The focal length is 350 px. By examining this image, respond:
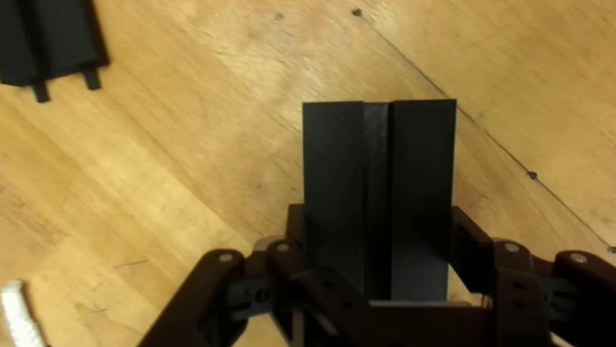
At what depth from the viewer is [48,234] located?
238mm

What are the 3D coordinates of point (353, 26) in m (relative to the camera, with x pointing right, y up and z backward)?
(0.027, 0.090, -0.214)

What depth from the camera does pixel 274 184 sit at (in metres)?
0.228

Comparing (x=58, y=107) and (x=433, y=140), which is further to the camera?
(x=58, y=107)

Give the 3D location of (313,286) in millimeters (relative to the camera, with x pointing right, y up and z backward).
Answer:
(1, -29, -93)

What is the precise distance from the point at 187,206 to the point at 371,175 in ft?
0.435

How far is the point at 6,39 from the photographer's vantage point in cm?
21.2

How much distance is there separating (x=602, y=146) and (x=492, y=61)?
0.084m

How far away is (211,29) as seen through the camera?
218mm

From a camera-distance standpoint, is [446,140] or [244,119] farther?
[244,119]

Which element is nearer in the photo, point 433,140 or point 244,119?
point 433,140

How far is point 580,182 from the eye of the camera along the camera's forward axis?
0.217 meters

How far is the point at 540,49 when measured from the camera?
0.210 m

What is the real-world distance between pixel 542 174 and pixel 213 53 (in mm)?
217

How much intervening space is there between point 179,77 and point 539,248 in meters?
0.251

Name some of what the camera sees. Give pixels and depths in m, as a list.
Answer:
- bar (347, 188): 0.145 m

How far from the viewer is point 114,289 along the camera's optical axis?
0.788ft

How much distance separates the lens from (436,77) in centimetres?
21.5
